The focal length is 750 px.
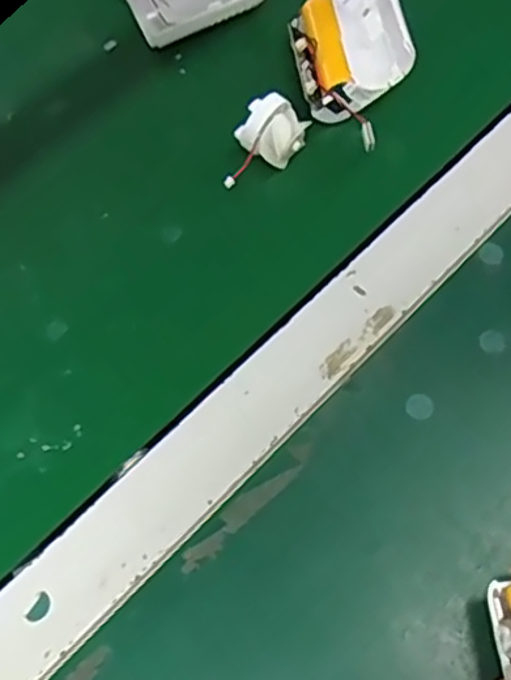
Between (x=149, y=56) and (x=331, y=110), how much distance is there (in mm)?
127

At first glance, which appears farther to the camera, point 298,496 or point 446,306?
point 446,306

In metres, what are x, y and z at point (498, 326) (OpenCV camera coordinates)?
(0.122, -0.007, 0.371)

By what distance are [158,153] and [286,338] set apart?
0.144 meters

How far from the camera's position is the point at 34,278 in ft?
1.355

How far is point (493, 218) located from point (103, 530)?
9.86 inches

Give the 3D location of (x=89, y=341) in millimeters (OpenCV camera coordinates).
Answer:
(-85, 1, 392)

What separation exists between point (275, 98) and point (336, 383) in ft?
0.537

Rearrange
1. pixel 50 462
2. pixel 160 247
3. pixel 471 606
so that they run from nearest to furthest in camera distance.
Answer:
1. pixel 471 606
2. pixel 50 462
3. pixel 160 247

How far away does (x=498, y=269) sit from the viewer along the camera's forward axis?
1.271ft

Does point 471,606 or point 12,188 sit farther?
point 12,188

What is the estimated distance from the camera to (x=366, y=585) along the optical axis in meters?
0.327

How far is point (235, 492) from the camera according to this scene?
1.131 ft

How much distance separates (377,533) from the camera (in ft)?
1.096

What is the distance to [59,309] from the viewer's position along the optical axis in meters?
0.402

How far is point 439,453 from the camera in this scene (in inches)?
13.56

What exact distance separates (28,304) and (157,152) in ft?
0.379

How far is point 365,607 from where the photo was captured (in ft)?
1.062

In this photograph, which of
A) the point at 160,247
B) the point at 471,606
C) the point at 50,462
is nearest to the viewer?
the point at 471,606

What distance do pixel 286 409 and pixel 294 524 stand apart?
0.178ft

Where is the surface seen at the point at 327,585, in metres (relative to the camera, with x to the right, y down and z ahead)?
(0.032, 0.108, 0.329)

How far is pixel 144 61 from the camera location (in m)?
0.472

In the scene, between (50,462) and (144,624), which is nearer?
(144,624)
